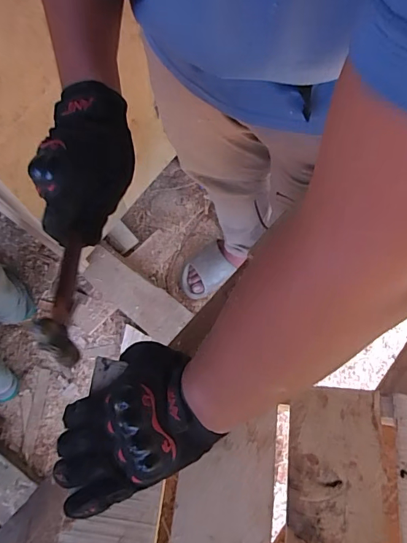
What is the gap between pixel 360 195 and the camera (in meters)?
0.194

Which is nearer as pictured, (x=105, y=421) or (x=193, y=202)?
(x=105, y=421)

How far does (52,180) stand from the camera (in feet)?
1.218

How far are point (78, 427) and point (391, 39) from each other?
0.393 meters

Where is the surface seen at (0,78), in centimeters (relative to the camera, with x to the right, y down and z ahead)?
(-28.6, -27.1, 58.3)

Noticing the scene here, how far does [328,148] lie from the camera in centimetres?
19.1

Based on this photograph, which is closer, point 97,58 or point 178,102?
point 97,58

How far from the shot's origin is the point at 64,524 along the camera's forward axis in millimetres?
399

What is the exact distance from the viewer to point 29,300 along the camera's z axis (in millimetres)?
1260

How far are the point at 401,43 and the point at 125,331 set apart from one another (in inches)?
45.13

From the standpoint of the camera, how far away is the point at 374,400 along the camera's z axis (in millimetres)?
429

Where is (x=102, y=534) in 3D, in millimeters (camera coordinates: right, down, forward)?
(-93, 243, 394)

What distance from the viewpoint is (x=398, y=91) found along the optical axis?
13.3 cm

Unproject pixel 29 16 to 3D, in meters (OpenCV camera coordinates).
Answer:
(-0.236, -0.344, 0.559)

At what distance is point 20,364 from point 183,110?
939mm

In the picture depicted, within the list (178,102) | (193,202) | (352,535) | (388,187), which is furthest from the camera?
(193,202)

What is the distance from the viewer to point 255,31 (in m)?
0.288

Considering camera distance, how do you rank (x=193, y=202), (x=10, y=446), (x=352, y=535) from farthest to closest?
1. (x=193, y=202)
2. (x=10, y=446)
3. (x=352, y=535)

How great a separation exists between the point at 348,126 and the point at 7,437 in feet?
4.197

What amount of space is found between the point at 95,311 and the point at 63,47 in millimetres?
920

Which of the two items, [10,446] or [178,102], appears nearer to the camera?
[178,102]

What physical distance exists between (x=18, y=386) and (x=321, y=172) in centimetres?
122.3

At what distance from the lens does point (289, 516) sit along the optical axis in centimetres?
39.7
